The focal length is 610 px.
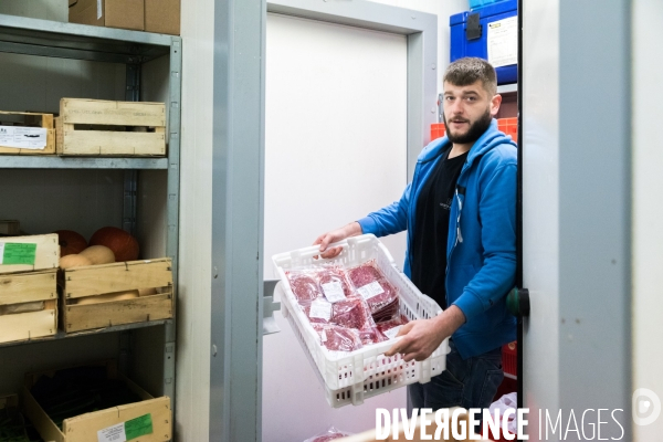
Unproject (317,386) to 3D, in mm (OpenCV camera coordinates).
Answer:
(-70, 841, 3096)

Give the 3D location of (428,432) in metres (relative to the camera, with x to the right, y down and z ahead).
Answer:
(0.13, 0.27, 0.79)

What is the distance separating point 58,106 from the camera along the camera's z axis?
251 centimetres

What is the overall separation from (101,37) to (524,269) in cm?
161

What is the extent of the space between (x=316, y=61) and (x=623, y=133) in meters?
2.31

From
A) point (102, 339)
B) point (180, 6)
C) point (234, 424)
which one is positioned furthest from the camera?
point (102, 339)

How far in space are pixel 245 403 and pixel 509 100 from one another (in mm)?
2378

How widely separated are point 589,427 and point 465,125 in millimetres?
1585

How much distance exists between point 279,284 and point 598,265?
4.34 ft

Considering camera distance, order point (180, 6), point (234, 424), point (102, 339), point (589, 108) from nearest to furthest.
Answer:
point (589, 108) < point (234, 424) < point (180, 6) < point (102, 339)

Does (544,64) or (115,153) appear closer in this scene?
(544,64)

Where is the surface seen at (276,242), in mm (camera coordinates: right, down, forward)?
(-264, 104, 2938)

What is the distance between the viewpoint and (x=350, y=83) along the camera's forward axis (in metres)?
3.15

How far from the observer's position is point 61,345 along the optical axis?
2.53 m

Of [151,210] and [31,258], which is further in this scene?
[151,210]

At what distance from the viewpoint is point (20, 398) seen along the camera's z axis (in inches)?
95.7

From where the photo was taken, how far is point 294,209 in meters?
2.99

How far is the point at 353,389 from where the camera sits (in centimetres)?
178

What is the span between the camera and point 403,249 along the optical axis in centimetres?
337

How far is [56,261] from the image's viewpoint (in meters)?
1.98

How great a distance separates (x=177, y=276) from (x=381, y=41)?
5.77 feet

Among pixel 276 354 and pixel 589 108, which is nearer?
pixel 589 108

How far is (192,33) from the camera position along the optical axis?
6.72ft
